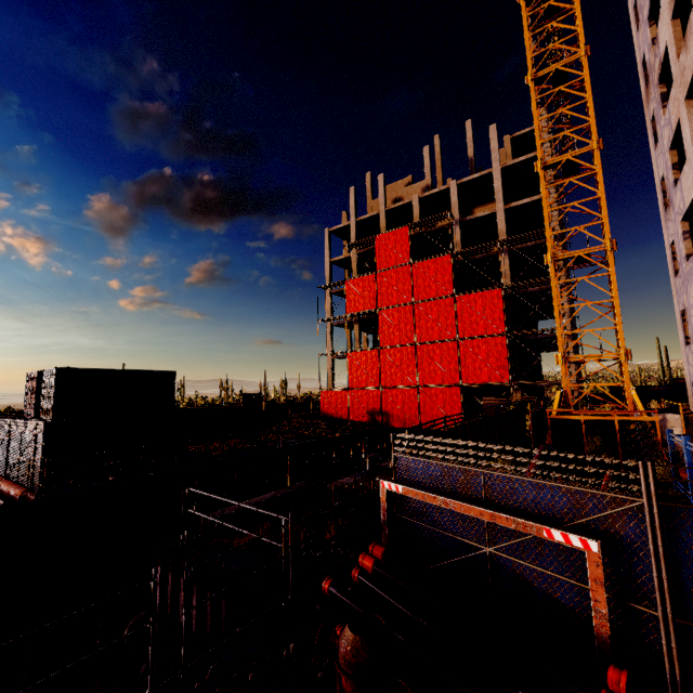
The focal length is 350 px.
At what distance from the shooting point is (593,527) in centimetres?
415

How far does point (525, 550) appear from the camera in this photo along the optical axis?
188 inches

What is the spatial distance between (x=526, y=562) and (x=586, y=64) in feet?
74.6

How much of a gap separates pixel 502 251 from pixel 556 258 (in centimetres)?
1432

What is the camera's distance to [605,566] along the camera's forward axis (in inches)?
159

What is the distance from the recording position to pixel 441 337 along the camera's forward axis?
31.5 m

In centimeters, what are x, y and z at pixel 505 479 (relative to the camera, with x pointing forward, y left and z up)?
(507, -232, -194)

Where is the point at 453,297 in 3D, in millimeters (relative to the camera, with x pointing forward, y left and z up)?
(31125, -9581, 4426)

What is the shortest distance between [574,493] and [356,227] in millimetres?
40019

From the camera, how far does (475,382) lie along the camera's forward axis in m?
29.3

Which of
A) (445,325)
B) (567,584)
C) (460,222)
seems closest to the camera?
(567,584)

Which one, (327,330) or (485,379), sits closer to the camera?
(485,379)

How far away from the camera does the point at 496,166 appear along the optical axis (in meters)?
31.8

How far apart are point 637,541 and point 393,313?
3120cm

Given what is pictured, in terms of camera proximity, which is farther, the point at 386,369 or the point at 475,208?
the point at 475,208

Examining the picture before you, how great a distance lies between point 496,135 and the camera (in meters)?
32.1

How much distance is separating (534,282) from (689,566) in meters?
27.4

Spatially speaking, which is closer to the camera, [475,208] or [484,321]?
[484,321]

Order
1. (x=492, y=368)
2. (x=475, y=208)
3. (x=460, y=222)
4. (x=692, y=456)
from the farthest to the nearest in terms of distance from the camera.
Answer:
(x=475, y=208), (x=460, y=222), (x=492, y=368), (x=692, y=456)

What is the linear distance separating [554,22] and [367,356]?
87.7 ft

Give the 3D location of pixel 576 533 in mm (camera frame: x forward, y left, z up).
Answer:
(3941, -2617, -2125)

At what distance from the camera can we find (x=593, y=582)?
150 inches

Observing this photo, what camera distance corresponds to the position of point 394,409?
3353cm
